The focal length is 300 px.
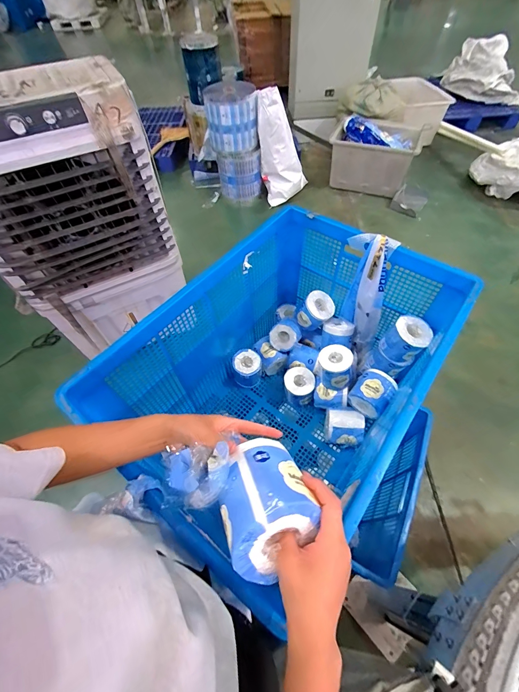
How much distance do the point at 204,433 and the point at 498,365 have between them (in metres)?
2.056

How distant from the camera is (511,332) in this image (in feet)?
6.165

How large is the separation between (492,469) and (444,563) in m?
0.535

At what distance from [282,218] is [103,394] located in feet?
2.198

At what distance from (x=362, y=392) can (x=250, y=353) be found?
402mm

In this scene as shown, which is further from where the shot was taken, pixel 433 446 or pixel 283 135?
pixel 283 135

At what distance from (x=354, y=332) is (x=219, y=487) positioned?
0.807m

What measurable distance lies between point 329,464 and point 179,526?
59.8cm

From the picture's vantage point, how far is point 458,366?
1.922m

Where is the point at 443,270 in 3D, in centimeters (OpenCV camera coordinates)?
(44.7, -18.4, 73.2)

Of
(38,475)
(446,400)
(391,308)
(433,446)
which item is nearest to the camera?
(38,475)

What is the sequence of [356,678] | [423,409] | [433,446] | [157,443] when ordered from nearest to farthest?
[157,443] < [356,678] < [423,409] < [433,446]

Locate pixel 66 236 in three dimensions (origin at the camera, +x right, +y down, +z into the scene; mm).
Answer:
(-741, -419, 1157)

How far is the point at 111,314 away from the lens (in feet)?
4.868

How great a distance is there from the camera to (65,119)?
906mm

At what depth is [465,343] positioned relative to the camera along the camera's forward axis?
1984 millimetres

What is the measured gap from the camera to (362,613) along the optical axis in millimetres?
1145

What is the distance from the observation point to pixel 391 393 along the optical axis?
88.3 centimetres

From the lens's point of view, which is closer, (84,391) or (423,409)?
(84,391)

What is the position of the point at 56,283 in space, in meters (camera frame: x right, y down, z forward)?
(-0.845, -0.259, 1.253)

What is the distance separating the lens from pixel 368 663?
516 millimetres

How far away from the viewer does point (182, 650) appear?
23.5 centimetres

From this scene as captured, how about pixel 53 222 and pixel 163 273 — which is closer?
pixel 53 222
